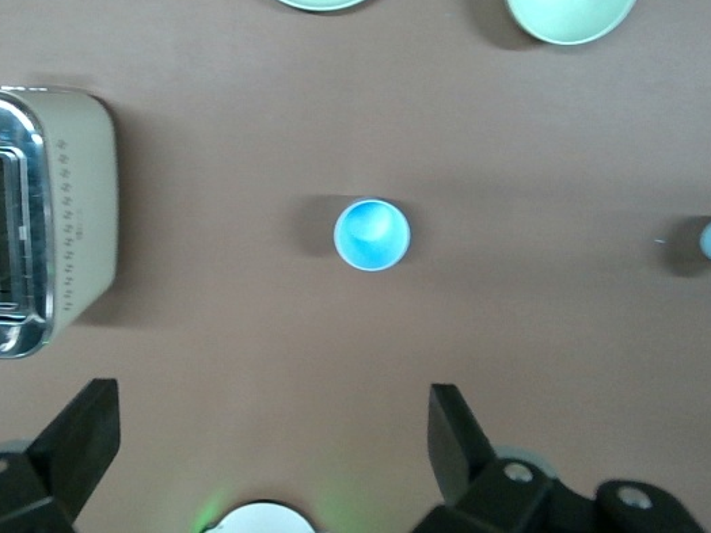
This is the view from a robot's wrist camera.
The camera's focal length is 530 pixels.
Looking at the image, how far left or right of the fingertips is the toaster at pixel 25,156? Answer: 235 mm left
How much farther forward along the gripper's pointing direction is the toaster at pixel 25,156 than the fingertips? Answer: 297 mm
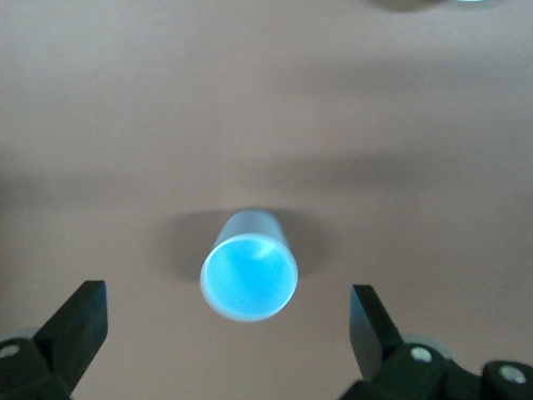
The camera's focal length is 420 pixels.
Looking at the image, how far left or right of the fingertips is the cup at pixel 248,276? Answer: 3 mm right
How much farther forward along the gripper's pointing direction is the cup at pixel 248,276 than the fingertips? Answer: 229 mm
